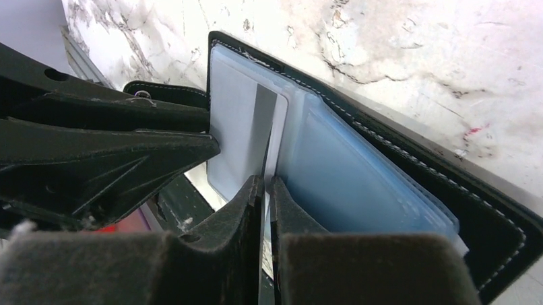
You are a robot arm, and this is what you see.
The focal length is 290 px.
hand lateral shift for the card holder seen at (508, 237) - right: 6.8 cm
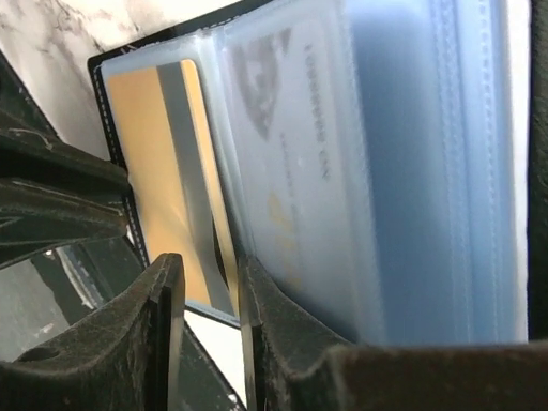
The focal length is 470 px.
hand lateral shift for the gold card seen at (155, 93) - left: 1.8 cm
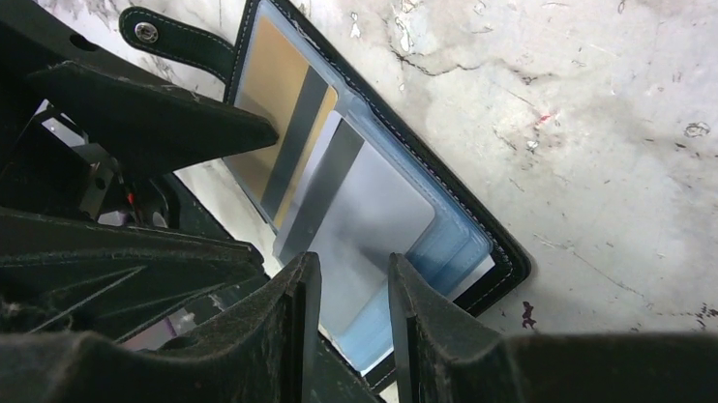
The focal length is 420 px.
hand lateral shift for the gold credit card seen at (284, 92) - left: 2.9 cm
